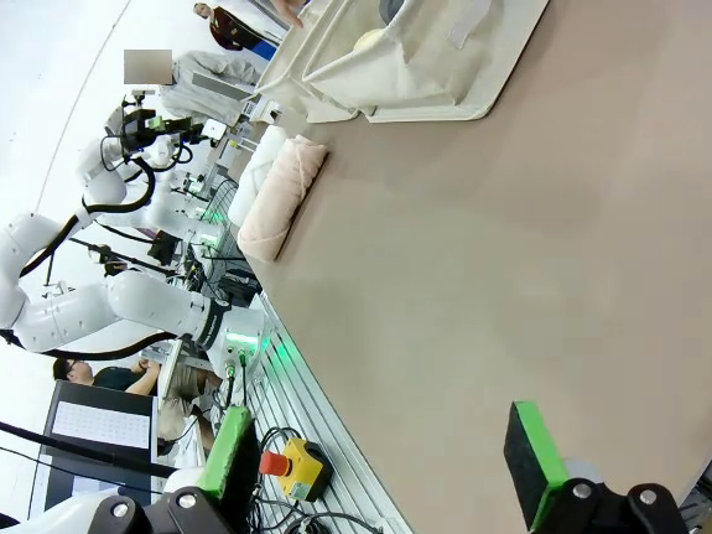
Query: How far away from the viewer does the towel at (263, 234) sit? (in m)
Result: 0.711 m
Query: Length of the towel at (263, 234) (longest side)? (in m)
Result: 0.216 m
